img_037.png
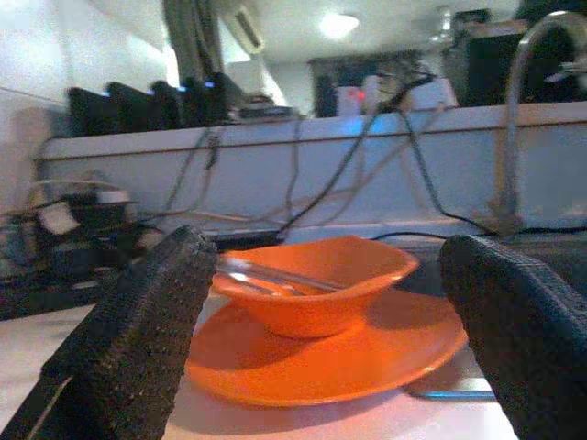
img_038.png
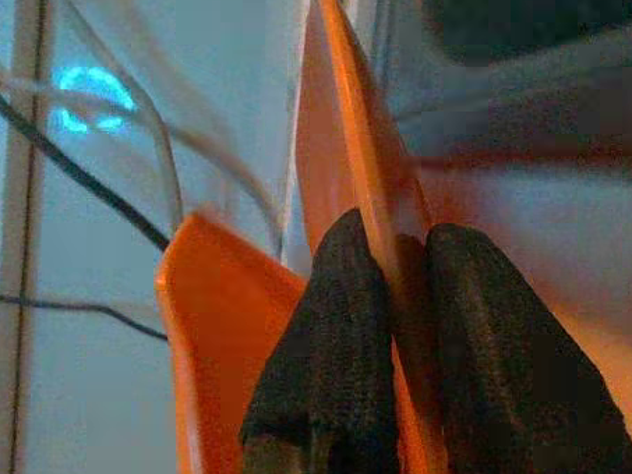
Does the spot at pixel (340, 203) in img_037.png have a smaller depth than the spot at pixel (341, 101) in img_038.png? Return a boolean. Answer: false
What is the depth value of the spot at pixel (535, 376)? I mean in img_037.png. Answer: 66 mm
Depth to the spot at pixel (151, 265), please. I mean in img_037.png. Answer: 78 mm
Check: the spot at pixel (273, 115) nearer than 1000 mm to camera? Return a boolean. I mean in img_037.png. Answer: true
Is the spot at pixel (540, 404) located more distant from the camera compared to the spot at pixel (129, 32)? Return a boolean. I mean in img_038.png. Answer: false
